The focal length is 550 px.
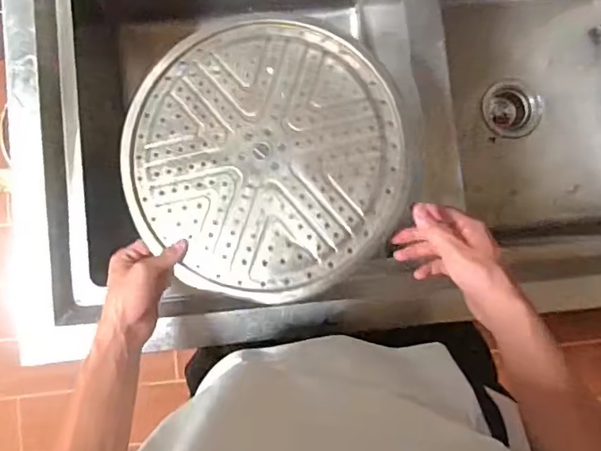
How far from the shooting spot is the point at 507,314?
0.521m

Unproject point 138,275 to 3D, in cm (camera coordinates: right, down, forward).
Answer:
(-17.2, 5.2, 57.4)

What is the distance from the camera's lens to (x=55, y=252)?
2.209 ft

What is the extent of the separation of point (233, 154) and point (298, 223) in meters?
0.108

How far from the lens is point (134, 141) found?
62.3 centimetres

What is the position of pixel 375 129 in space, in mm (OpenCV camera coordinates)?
(82, -108, 603)

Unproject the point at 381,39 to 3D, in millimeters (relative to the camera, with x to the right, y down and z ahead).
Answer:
(135, -315, 901)

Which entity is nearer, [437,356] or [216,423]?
[216,423]

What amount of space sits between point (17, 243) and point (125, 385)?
248mm

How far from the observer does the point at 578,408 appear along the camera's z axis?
0.478 metres

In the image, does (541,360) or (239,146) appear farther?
(239,146)

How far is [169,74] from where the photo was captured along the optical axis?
24.67 inches

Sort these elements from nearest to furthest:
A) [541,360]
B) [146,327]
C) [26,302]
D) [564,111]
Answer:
[541,360] → [146,327] → [26,302] → [564,111]

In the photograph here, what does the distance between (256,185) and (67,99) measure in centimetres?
28.5

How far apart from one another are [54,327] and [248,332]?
0.787 ft

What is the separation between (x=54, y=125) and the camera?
66.7 cm

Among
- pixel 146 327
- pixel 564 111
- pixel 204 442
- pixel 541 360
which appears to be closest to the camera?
pixel 204 442

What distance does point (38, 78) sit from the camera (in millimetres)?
654

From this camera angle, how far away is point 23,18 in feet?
2.111

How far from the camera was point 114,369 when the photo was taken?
1.796 ft

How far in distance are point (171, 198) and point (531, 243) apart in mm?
501

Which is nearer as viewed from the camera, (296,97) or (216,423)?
(216,423)

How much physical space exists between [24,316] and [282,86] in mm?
422
